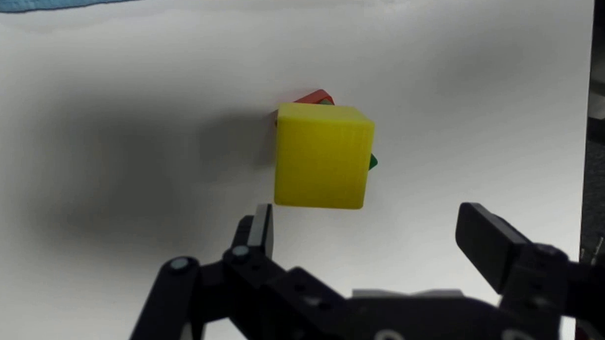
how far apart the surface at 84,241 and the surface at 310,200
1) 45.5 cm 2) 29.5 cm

2

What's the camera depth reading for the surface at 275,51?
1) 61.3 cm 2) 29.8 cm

2

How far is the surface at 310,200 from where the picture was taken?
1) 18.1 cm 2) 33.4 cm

1

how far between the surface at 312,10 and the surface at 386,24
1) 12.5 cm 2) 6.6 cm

2

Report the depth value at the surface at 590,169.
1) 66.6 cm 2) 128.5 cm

2

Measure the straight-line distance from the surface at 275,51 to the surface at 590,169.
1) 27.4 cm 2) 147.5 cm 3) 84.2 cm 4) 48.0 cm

2

